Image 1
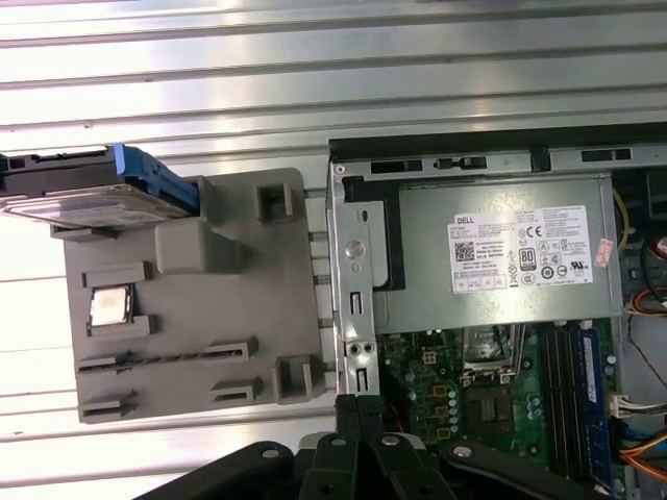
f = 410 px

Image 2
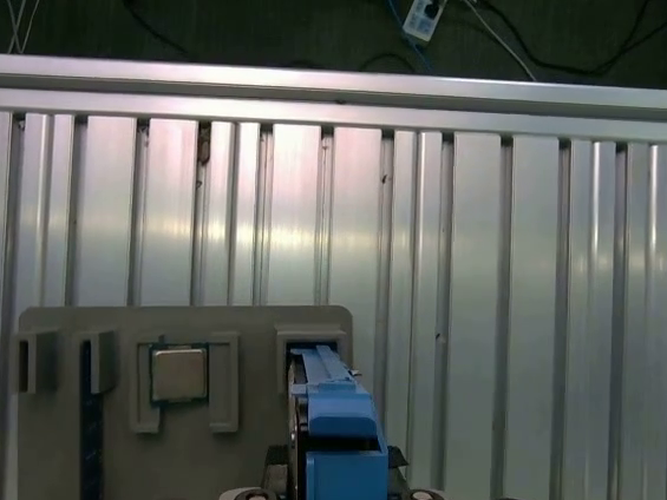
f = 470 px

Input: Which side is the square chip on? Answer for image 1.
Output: right
